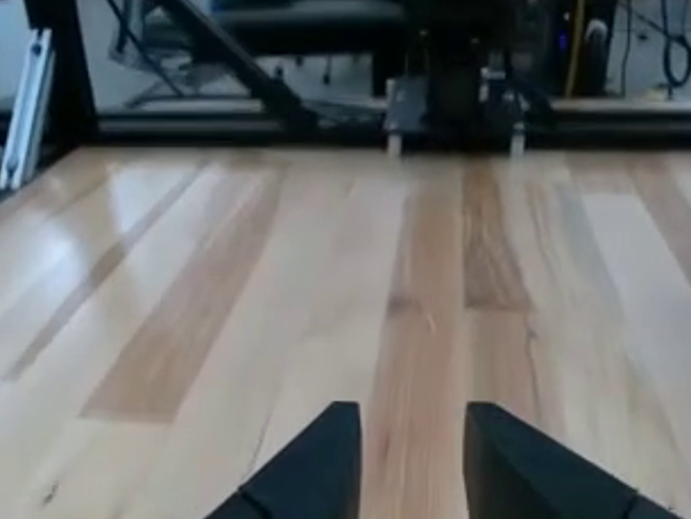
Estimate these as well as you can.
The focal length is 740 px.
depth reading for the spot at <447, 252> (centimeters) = 48
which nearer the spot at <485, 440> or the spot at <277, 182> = spot at <485, 440>
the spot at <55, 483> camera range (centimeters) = 30
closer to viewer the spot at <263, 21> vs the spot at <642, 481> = spot at <642, 481>
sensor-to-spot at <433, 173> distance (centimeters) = 63
